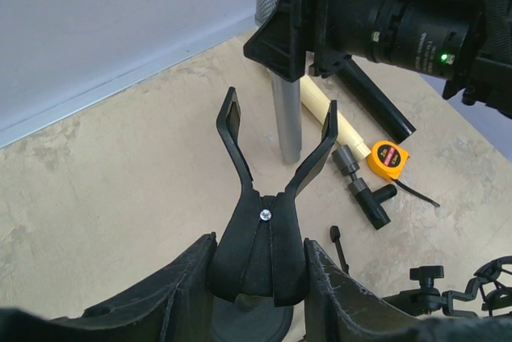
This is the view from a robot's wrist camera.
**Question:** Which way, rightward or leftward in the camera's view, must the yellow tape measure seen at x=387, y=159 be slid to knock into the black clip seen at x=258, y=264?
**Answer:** leftward

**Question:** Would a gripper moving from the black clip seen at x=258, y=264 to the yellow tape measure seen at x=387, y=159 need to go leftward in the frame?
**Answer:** no

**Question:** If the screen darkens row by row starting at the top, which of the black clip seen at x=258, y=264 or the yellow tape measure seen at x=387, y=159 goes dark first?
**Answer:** the yellow tape measure

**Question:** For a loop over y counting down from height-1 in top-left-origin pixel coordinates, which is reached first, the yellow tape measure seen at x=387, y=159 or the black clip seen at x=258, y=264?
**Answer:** the black clip

